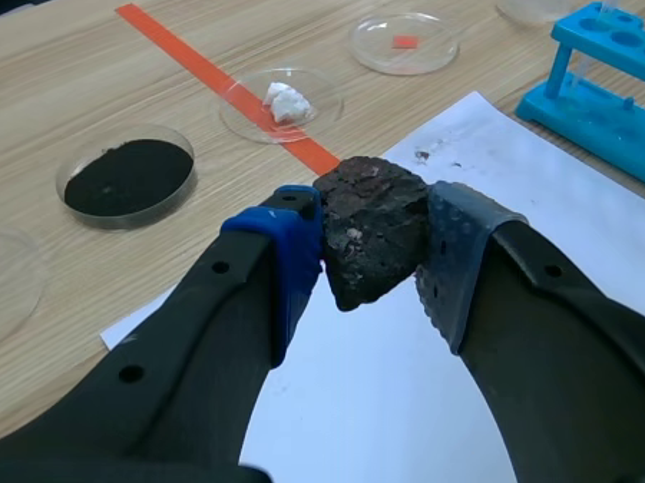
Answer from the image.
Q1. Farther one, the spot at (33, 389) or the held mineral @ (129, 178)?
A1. the held mineral @ (129, 178)

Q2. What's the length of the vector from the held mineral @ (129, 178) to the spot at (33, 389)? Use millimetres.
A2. about 145 millimetres

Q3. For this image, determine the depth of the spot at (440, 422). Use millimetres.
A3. about 261 millimetres

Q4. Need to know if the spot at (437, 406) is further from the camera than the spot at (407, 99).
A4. no

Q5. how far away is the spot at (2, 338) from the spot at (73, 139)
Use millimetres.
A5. about 162 millimetres

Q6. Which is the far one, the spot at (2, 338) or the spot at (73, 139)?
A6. the spot at (73, 139)

